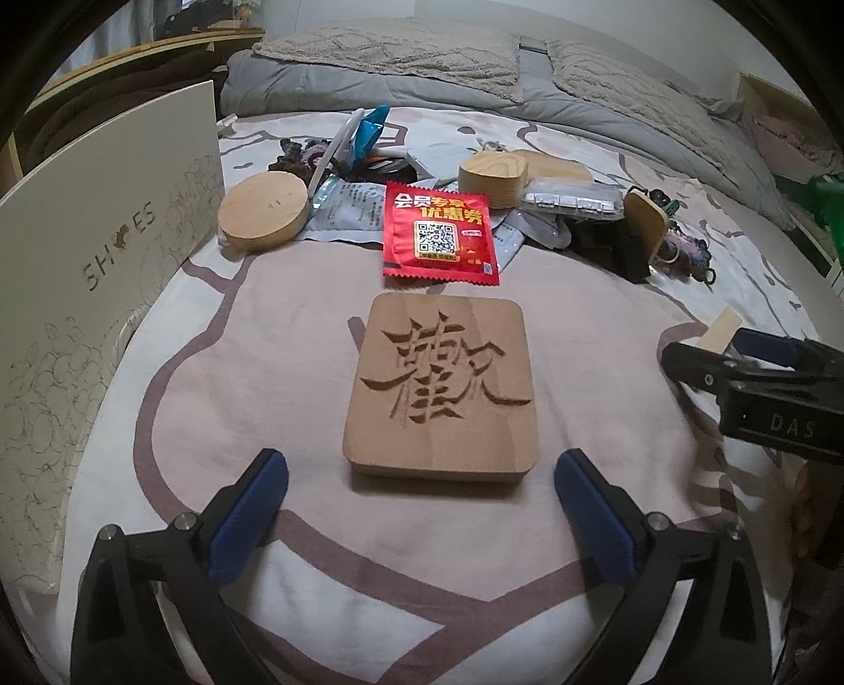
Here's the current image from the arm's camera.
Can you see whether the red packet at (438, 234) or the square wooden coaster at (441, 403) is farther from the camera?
The red packet.

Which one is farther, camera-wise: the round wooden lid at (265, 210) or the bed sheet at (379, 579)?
The round wooden lid.

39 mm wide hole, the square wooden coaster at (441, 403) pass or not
No.

